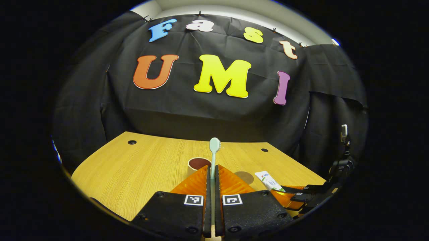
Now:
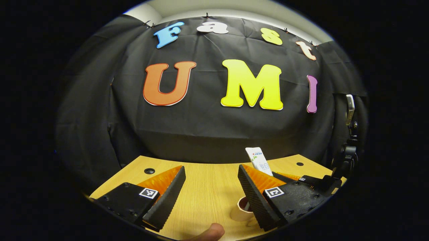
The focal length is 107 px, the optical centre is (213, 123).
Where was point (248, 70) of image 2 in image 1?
[220, 63]
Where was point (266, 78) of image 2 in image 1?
[235, 70]
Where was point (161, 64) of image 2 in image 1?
[150, 55]
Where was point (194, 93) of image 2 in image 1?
[174, 80]
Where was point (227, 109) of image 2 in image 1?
[198, 94]
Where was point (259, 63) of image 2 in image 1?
[232, 58]
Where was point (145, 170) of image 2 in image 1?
[128, 142]
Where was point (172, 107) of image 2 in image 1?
[154, 90]
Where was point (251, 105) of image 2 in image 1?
[218, 91]
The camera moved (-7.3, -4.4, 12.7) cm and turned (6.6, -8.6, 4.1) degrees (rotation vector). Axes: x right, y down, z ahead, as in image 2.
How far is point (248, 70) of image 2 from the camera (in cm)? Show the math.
In image 1: (220, 63)
Lens distortion: too large to triangulate
Estimated depth ~ 46.0 cm
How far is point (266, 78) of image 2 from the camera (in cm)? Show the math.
In image 1: (235, 70)
Lens distortion: too large to triangulate
Estimated depth ~ 46.4 cm
